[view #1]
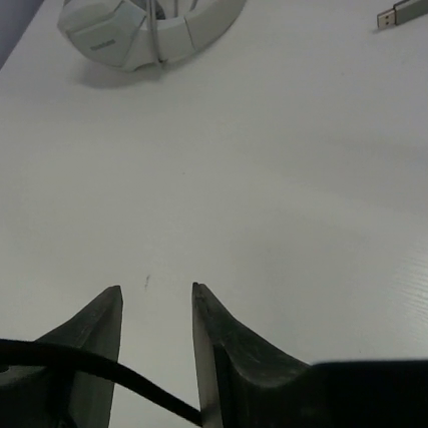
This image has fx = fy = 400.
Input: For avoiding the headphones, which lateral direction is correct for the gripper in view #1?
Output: right
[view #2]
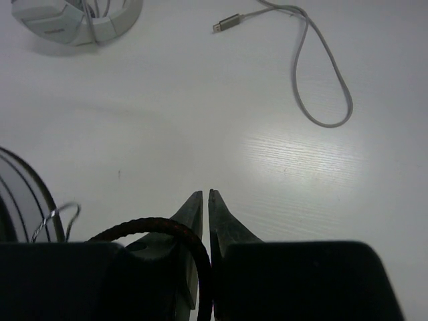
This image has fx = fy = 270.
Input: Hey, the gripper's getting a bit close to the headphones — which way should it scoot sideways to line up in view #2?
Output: left
